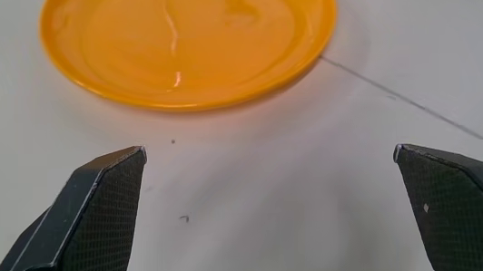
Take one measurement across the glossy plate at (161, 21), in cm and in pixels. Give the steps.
Physical size ≈ 20.6 cm
Endpoints: (39, 21), (335, 21)
Apparent size = 335 - 39 = 296 px
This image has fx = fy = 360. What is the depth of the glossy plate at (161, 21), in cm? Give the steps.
Depth = focal length * physical size / apparent size = 360 * 20.6 / 296 = 25.1 cm
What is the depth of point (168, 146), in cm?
20.2
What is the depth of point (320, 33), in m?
0.244
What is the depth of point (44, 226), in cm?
6.4
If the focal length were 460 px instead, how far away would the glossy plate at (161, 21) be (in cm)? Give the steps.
Depth = focal length * physical size / apparent size = 460 * 20.6 / 296 = 32.0 cm
